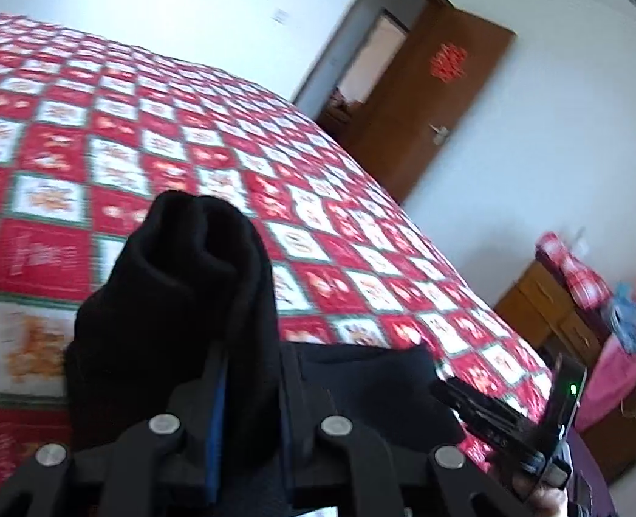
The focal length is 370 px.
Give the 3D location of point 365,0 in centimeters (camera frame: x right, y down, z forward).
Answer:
(72.6, -312.3, 375.5)

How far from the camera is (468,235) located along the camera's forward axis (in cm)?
250.1

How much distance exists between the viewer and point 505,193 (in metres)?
2.32

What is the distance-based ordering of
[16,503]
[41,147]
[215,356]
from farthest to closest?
[41,147], [215,356], [16,503]

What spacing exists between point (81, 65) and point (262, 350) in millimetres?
928

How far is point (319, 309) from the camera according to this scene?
1.499 feet

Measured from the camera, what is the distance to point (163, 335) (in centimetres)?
12.5

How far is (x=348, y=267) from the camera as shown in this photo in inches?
23.16

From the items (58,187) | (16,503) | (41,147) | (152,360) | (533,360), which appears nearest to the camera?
(16,503)

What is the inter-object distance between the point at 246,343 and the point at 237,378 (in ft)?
0.04

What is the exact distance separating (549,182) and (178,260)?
2.57m

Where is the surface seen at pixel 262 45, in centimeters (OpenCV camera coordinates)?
(-33.5, -148.3, 227.2)

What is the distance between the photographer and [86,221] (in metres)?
0.32

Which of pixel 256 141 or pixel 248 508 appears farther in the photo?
pixel 256 141

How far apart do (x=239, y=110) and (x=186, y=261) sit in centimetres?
104.9

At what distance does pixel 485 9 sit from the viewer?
240.7 centimetres

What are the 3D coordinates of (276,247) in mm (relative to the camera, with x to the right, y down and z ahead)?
(-59, -16, 522)

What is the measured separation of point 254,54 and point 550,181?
2.18 metres

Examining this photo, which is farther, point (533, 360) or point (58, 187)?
point (533, 360)

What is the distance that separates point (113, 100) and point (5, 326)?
57.3 centimetres

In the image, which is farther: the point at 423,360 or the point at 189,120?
the point at 189,120

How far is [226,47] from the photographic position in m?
2.16

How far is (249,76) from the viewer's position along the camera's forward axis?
2.40 meters
